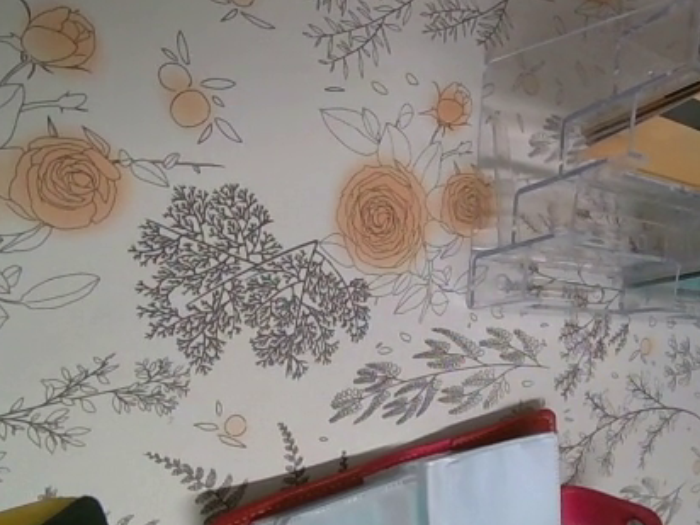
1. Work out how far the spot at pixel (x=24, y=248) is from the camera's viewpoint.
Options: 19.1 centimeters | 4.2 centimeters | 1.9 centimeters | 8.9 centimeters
19.1 centimeters
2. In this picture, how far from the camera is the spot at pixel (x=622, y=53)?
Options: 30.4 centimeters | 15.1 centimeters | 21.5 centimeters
21.5 centimeters
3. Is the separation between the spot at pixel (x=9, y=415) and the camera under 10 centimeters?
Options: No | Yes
No
